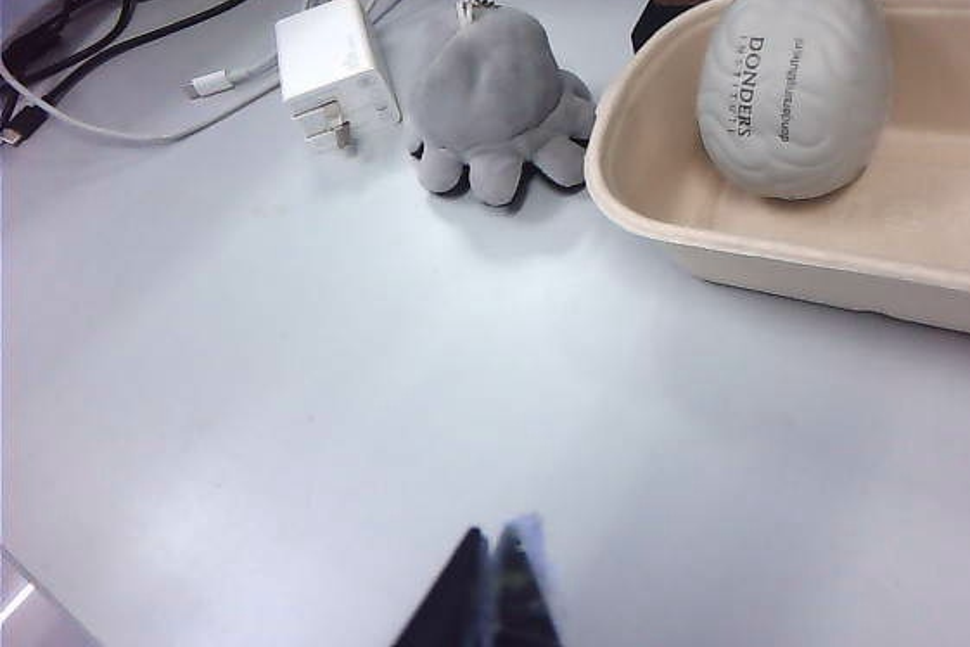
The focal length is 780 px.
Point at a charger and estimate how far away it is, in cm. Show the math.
Pixel: (336, 92)
Opposite edges: (282, 95), (380, 55)
Size in the image = √((380 - 282)² + (95 - 55)²) = 106 px
True size ≈ 4.5 cm
Depth = focal length · true size / size in the image = 780 · 4.5 / 106 = 33.1 cm
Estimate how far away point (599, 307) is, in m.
0.271
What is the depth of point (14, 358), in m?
0.315
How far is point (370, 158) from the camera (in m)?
0.350
